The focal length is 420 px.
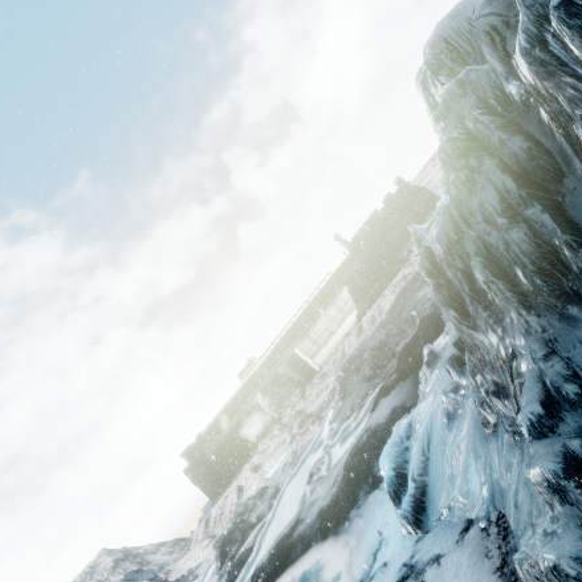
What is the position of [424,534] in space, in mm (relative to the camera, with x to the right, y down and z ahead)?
(2250, 4052, 7639)

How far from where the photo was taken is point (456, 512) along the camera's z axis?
23.1 feet

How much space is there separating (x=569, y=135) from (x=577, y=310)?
1.74 meters

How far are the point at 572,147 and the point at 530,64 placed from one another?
0.98m

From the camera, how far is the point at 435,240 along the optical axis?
5.84 meters

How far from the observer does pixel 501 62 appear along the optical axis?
16.1ft

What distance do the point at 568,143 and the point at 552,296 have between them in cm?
157

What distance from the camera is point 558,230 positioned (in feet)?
14.0

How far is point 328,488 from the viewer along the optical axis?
14.0 m

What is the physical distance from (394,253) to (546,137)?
108ft

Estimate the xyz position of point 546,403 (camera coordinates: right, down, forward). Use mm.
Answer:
(2502, 1073, 4345)

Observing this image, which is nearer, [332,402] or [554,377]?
[554,377]

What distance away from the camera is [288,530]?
572 inches

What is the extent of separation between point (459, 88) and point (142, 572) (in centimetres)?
3527

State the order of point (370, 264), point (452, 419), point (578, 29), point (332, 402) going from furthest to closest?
point (370, 264) > point (332, 402) > point (452, 419) > point (578, 29)

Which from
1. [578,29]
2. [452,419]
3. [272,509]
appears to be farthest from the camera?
[272,509]

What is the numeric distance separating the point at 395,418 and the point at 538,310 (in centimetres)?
851

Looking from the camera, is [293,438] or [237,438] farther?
[237,438]

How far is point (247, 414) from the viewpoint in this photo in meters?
37.6

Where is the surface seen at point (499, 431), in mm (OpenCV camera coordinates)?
(2938, 1942, 6294)

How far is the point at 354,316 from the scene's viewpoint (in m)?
37.1

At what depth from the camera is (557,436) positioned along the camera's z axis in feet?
13.9

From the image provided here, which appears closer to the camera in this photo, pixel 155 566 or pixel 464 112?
pixel 464 112
